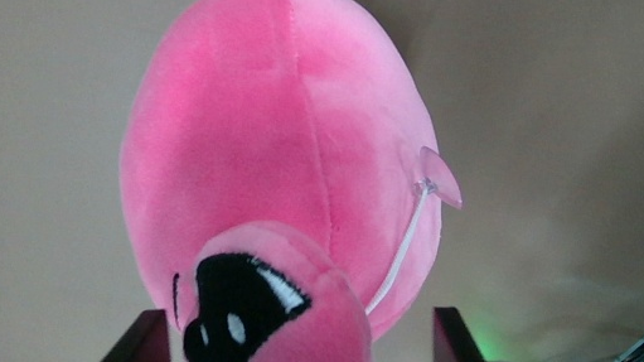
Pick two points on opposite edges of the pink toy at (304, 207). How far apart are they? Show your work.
Physical size ~ 12.9 cm
Opposite edges: (138, 261), (443, 164)
Size in pixels = sqrt((443 - 138)**2 + (261 - 164)**2) = 320 px
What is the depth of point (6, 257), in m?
0.673
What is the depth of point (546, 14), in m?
0.496
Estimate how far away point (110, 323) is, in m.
0.763
